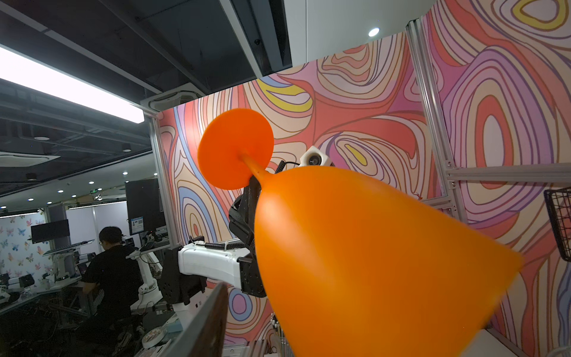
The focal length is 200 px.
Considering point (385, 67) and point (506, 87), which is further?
point (385, 67)

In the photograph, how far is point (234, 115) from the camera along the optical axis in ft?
0.58

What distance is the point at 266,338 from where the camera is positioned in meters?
0.76

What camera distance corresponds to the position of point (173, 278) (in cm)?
42.9

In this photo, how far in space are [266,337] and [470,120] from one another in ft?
3.11

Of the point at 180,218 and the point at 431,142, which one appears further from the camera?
the point at 180,218

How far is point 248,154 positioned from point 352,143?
624mm

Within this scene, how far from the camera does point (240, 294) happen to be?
77.7cm

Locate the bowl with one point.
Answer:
(355, 247)

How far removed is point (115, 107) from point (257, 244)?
30.43 inches

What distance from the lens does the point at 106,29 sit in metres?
2.33

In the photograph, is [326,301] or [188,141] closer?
[326,301]

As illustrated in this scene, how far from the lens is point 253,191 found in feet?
0.71

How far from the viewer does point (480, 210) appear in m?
0.59

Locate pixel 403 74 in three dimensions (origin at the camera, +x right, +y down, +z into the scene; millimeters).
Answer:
(455, -340, 699)

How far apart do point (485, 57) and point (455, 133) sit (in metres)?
0.20

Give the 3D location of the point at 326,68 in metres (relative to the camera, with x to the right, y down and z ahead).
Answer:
(0.196, -0.381, 0.738)

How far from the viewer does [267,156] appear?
0.21 metres
